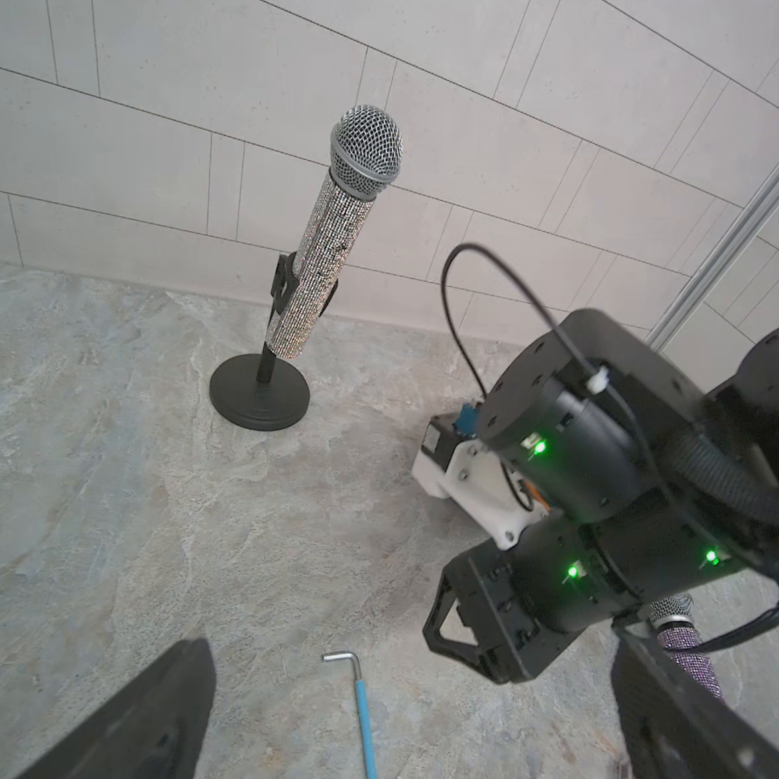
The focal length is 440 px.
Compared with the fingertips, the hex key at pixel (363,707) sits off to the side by 4 cm to the left.
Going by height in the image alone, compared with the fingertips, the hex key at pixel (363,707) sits lower.
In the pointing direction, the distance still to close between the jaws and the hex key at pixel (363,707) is 13 cm.
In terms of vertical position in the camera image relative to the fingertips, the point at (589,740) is further down.
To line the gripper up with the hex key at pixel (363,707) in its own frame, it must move 24 cm down.
